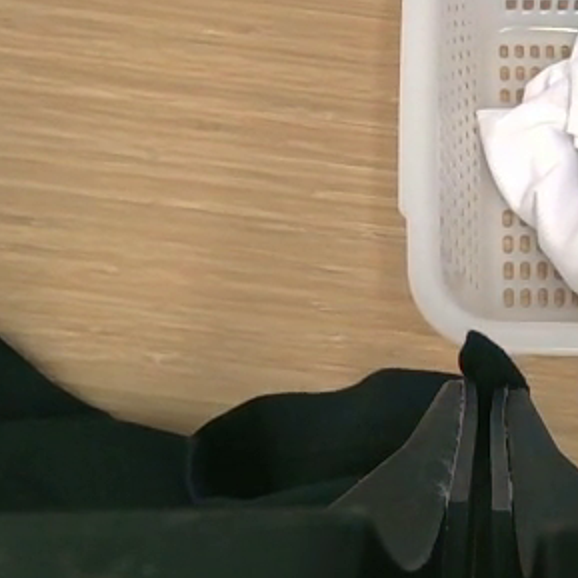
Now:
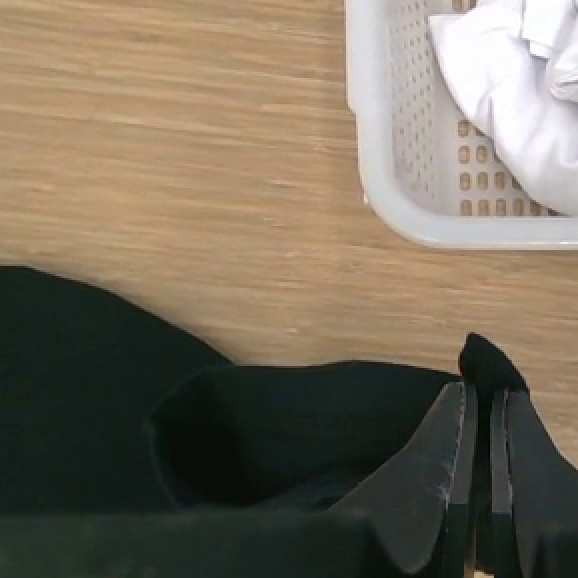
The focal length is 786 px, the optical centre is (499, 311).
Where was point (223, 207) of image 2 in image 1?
[274, 290]
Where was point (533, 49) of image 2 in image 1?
[577, 143]
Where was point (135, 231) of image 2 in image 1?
[190, 312]
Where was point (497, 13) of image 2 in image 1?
[543, 107]
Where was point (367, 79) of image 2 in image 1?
[418, 185]
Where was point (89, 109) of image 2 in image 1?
[151, 193]
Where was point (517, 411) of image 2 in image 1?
on the gripper
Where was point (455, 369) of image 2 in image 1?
hidden
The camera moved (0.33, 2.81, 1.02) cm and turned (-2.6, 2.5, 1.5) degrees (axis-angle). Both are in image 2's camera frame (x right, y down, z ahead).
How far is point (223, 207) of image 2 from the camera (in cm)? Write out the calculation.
Same point in image 1: (274, 290)
Lens distortion: small
Corrected for the turn = (274, 290) rotated by (2.6, -2.5, -1.5) degrees = (235, 260)
Disparity in y = 260 - 207 = 53 px
Pixels from centre = 260 - 311 = -51 px
Depth = (focal length * move down - pixels from centre * move ahead) / disparity = (786 * 2.81 - (-51) * 1.02) / 53 = (2208.66 - (-52.02)) / 53 = 2260.68 / 53 = 42.7 cm
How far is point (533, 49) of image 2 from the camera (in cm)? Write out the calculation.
Same point in image 1: (577, 143)
Lens distortion: small
Corrected for the turn = (577, 143) rotated by (2.6, -2.5, -1.5) degrees = (538, 104)
Disparity in y = 104 - 49 = 55 px
Pixels from centre = 104 - 311 = -207 px
Depth = (focal length * move down - pixels from centre * move ahead) / disparity = (786 * 2.81 - (-207) * 1.02) / 55 = (2208.66 - (-211.14)) / 55 = 2419.8 / 55 = 44.0 cm
